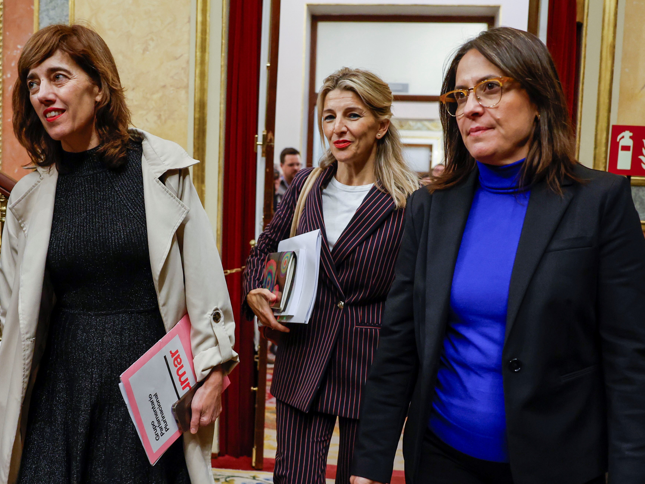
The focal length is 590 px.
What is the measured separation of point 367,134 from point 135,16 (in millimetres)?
2110

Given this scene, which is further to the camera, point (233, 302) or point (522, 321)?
point (233, 302)

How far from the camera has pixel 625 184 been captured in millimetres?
1164

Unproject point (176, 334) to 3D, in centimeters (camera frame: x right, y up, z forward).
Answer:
(-37, -24, 148)

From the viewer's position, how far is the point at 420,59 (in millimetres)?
8030

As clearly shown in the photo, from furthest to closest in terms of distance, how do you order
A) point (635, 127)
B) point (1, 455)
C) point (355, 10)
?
point (355, 10), point (635, 127), point (1, 455)

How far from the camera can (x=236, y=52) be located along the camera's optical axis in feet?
11.3

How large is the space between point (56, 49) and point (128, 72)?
2.09 metres

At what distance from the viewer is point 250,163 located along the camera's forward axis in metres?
3.50

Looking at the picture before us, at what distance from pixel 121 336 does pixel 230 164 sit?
83.0 inches

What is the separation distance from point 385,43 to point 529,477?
751 cm

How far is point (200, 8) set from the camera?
3.38 m

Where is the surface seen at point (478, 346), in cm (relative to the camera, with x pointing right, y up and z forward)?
(31, -21, 121)

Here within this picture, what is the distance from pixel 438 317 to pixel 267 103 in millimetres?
2423

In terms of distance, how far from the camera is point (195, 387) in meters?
1.52

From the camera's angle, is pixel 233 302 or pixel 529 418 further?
pixel 233 302

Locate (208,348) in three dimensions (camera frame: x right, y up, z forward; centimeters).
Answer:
(-30, -28, 153)

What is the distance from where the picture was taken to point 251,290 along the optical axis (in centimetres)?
206

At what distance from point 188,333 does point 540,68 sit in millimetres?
1036

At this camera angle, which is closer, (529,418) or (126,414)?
(529,418)

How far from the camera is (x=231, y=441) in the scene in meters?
3.55

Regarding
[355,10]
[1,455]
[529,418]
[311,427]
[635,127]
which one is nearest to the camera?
[529,418]

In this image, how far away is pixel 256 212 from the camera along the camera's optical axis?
3654 mm
